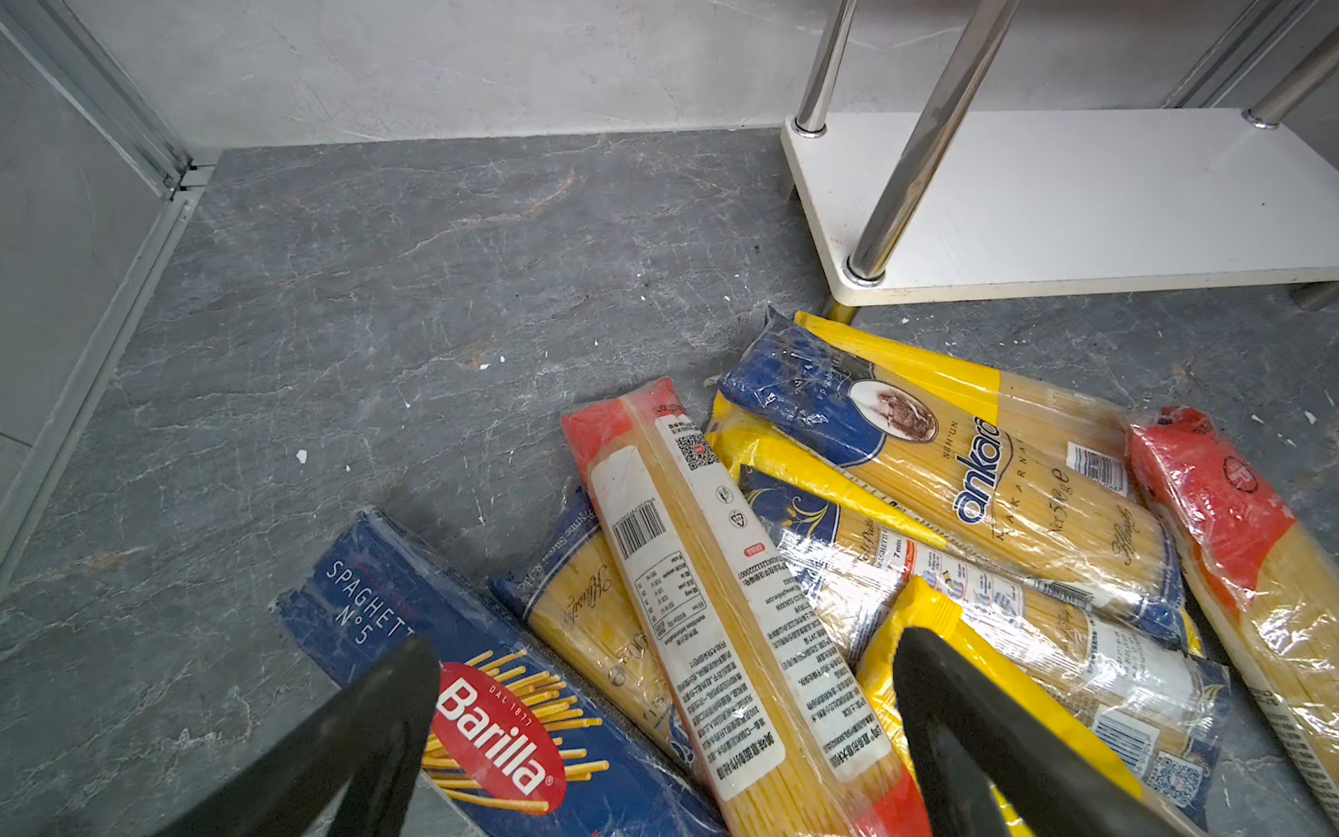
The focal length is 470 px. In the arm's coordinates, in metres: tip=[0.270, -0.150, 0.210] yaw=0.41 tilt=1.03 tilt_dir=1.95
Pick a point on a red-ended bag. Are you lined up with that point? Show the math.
Red-ended bag: pixel (723, 594)
Going straight down, the gripper lands at: (650, 697)
Offset right in the image ≈ 0.036 m
Offset up in the image ≈ 0.039 m
Image right, in the arm's axes = (cos(yaw), sin(yaw)) = (cos(0.41), sin(0.41)) = (0.917, 0.399)
Image up, in the arm's axes = (-sin(yaw), cos(yaw)) = (-0.399, 0.917)
Move = offset right · image right + offset up · image up = 0.036 · (0.917, 0.399) + 0.039 · (-0.399, 0.917) = (0.017, 0.050) m
Goal = tip + move = (0.270, -0.150) + (0.017, 0.050) = (0.287, -0.100) m
Distance to move = √(0.017² + 0.050²) = 0.053 m
Lined up (within 0.02 m)? 0.053 ≥ 0.02, so no
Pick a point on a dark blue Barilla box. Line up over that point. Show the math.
Dark blue Barilla box: pixel (500, 709)
Going straight down, the gripper lands at: (650, 697)
Offset right in the image ≈ -0.071 m
Offset up in the image ≈ -0.005 m
Image right, in the arm's axes = (cos(yaw), sin(yaw)) = (cos(0.41), sin(0.41)) = (0.917, 0.399)
Image up, in the arm's axes = (-sin(yaw), cos(yaw)) = (-0.399, 0.917)
Move = offset right · image right + offset up · image up = -0.071 · (0.917, 0.399) + (-0.005) · (-0.399, 0.917) = (-0.063, -0.033) m
Goal = tip + move = (0.270, -0.150) + (-0.063, -0.033) = (0.207, -0.183) m
Distance to move = √((-0.063)² + (-0.033)²) = 0.071 m
Lined up already (within 0.02 m)? 0.071 ≥ 0.02, so no
